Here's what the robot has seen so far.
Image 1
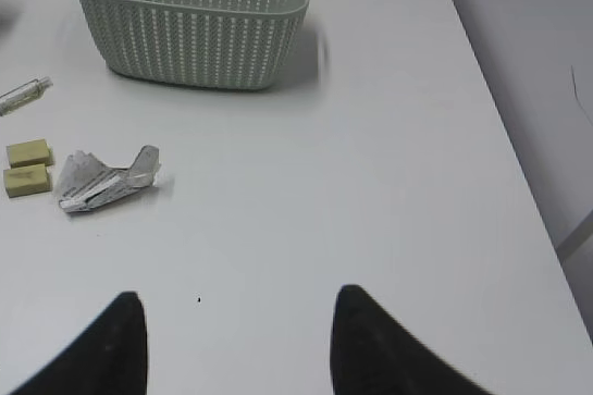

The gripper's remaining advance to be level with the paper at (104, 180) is 286 mm.
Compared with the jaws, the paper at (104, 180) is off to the left.
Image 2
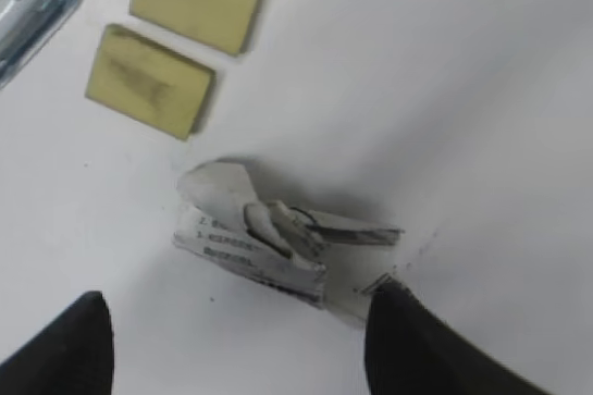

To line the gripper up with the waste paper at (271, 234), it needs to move 8 mm to the right.
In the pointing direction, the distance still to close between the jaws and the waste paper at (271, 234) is 26 mm.
